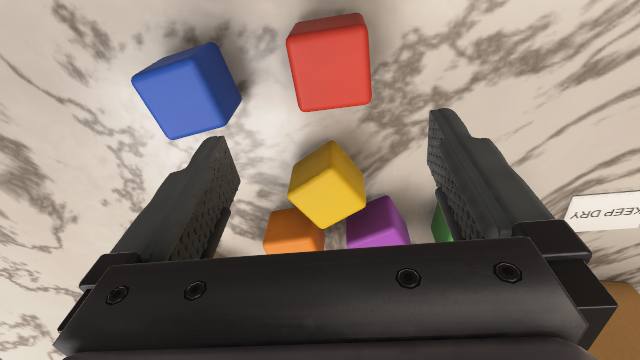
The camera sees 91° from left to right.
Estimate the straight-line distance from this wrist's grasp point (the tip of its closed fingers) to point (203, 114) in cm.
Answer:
15.1

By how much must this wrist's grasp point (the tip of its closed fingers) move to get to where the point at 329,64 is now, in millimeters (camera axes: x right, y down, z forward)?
(4, -70, 78)

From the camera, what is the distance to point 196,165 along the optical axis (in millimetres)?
129

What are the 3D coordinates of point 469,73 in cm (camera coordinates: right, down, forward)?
(13.7, -9.8, 28.8)

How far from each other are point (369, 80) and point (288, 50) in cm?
6.4

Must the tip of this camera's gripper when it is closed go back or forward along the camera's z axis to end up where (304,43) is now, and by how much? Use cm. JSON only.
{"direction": "forward", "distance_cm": 7.0}

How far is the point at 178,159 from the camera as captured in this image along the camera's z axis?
360 millimetres

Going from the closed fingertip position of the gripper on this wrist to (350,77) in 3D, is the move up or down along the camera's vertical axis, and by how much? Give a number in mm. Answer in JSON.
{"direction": "up", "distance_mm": 62}

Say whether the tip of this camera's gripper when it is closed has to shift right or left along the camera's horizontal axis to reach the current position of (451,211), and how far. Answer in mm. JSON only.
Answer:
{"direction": "right", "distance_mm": 46}

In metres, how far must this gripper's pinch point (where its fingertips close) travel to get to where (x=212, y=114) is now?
0.145

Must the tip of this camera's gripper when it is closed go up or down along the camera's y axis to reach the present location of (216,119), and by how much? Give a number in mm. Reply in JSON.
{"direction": "up", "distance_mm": 35}

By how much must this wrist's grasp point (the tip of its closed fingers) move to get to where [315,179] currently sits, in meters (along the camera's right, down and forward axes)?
(-0.007, 0.015, 0.142)

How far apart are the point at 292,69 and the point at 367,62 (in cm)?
5.6

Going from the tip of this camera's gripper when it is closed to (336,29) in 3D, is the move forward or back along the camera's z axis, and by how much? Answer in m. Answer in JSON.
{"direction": "forward", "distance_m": 0.066}

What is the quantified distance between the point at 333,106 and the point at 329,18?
7.2 centimetres

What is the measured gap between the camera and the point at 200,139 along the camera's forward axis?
343 mm

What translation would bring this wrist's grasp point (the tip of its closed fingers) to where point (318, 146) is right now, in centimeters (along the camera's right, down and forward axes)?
(-0.5, -2.1, 18.8)

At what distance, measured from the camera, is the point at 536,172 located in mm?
348

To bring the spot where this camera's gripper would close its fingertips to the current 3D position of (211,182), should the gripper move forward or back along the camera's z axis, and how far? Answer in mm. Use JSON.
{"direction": "back", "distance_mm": 21}

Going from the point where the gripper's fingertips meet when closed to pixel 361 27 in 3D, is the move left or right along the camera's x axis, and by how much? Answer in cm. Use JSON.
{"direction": "right", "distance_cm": 2.5}
